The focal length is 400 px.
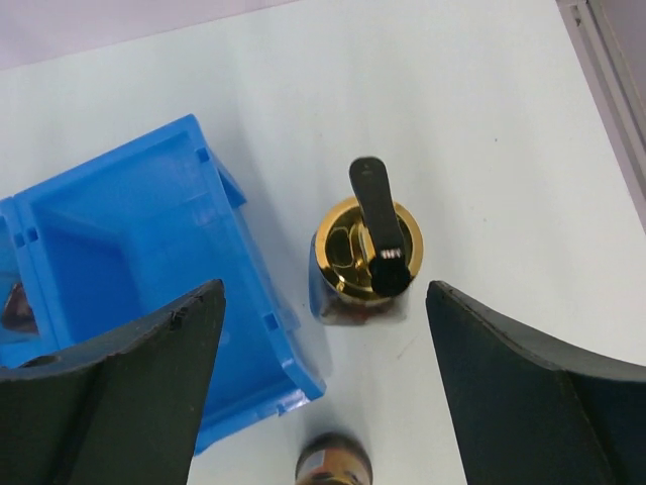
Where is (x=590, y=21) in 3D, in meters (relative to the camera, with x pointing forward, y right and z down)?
(0.444, 0.300, -0.254)

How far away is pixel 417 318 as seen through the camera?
0.372 meters

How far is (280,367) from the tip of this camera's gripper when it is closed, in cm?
24.1

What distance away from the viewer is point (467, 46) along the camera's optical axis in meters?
0.422

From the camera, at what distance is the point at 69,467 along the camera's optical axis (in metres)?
0.066

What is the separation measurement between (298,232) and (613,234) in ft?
1.003

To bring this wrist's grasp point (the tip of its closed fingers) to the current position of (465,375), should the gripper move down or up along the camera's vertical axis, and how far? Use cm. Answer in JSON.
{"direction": "down", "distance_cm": 1.9}

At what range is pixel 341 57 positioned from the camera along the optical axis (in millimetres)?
427

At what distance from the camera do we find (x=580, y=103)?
40.4cm

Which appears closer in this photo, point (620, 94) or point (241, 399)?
point (241, 399)

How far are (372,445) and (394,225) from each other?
0.318m

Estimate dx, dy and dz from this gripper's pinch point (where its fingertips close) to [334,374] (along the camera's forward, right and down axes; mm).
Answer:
(218, 8, 103)

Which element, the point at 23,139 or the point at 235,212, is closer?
the point at 235,212

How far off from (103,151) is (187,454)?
1.324ft

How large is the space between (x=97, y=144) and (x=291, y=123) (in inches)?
8.36

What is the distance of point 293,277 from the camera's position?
1.268 ft

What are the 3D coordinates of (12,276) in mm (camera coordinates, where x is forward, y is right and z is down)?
(365, -295, 29)

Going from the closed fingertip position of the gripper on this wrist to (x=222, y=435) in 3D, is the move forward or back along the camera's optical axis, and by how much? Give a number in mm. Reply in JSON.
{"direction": "forward", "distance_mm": 163}

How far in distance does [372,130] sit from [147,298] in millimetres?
283

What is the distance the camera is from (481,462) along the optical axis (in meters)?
0.098

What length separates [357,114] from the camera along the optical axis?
414 millimetres

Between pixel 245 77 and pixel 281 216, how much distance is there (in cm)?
16.3

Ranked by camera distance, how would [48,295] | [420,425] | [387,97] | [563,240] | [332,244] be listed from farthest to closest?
[387,97] → [563,240] → [420,425] → [48,295] → [332,244]

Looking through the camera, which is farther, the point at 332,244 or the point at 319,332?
the point at 319,332

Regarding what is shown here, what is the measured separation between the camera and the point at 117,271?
37.4 cm

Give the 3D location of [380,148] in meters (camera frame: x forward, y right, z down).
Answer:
(0.406, 0.054, -0.099)

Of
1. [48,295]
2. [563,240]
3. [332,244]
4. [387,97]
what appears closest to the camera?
[332,244]
